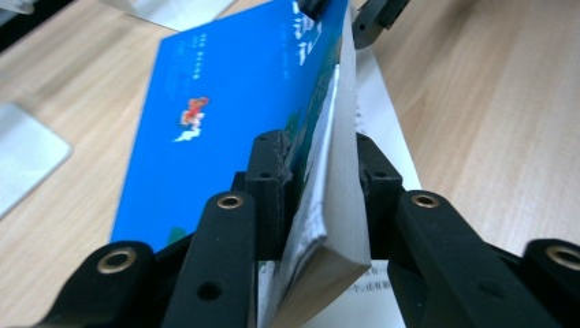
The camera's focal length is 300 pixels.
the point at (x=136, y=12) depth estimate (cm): 34.9
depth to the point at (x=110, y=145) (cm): 24.2
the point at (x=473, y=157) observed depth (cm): 17.4
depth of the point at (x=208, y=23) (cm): 23.7
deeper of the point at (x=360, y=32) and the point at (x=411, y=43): point at (x=411, y=43)
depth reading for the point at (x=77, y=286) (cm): 5.2
